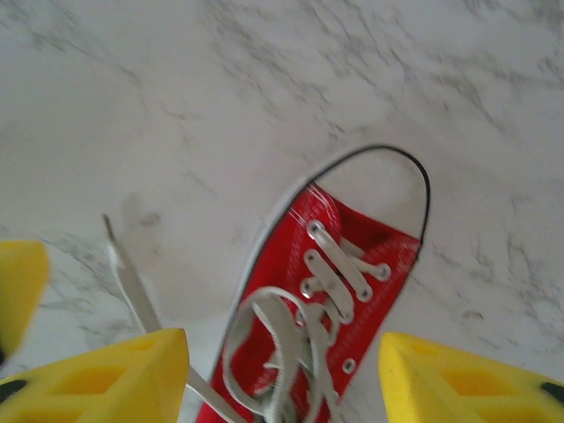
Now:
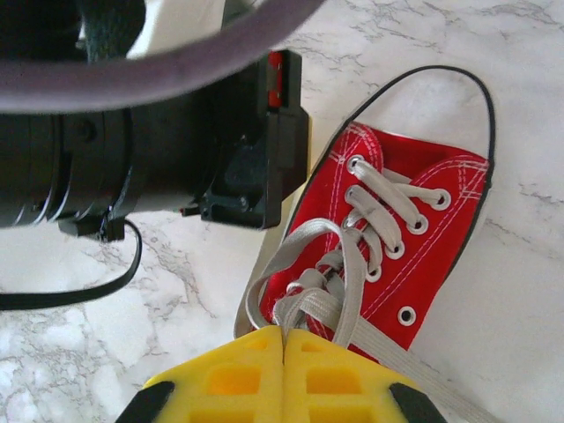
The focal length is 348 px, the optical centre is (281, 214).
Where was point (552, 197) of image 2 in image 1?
[451, 258]
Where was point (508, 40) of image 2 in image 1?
[448, 112]
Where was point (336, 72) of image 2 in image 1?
[300, 101]
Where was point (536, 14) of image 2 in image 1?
[471, 94]
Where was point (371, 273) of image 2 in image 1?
[329, 339]
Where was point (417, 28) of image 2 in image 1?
[380, 75]
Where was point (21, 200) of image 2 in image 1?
moved
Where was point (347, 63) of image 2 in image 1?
[312, 95]
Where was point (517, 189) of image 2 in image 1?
[432, 248]
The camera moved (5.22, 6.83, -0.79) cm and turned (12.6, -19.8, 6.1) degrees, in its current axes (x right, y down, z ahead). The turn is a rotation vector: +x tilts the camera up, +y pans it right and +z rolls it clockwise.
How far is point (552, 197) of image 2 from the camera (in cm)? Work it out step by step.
In image 1: (451, 258)
Lens distortion: small
With the camera's turn undone = (451, 258) rotated by (-12.6, 19.8, -6.1) degrees = (668, 333)
Disparity in y = 333 − 197 = 136 px
Pixels from centre = 333 − 214 = 119 px
Depth = (focal length × move down − pixels from centre × move ahead) ÷ disparity = (348 × 6.83 − 119 × (-0.79)) ÷ 136 = (2376.84 − (-94.01)) ÷ 136 = 2470.85 ÷ 136 = 18.2 cm
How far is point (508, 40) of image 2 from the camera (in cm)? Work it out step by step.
In image 1: (448, 112)
Lens distortion: small
With the camera's turn undone = (448, 112) rotated by (-12.6, 19.8, -6.1) degrees = (607, 148)
Disparity in y = 148 − 40 = 108 px
Pixels from centre = 148 − 214 = -66 px
Depth = (focal length × move down − pixels from centre × move ahead) ÷ disparity = (348 × 6.83 − (-66) × (-0.79)) ÷ 108 = (2376.84 − 52.14) ÷ 108 = 2324.7 ÷ 108 = 21.5 cm
